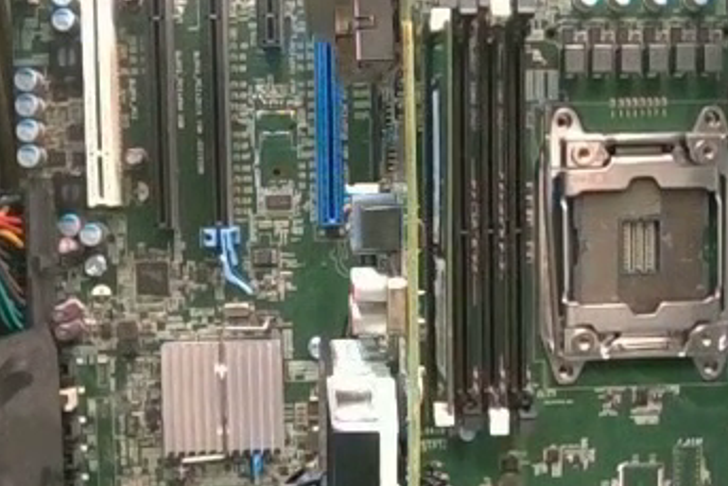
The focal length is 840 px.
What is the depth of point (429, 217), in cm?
30.9
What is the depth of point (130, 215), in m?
0.310
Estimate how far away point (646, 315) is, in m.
0.312
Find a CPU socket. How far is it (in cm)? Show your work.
Position in the image: (639, 209)
Endpoints: (638, 134), (638, 357)
Size in the image = 357 - 134 = 223 px
Physical size ≈ 8.3 cm
Depth = focal length × physical size / size in the image = 840 × 8.3 / 223 = 31.3 cm
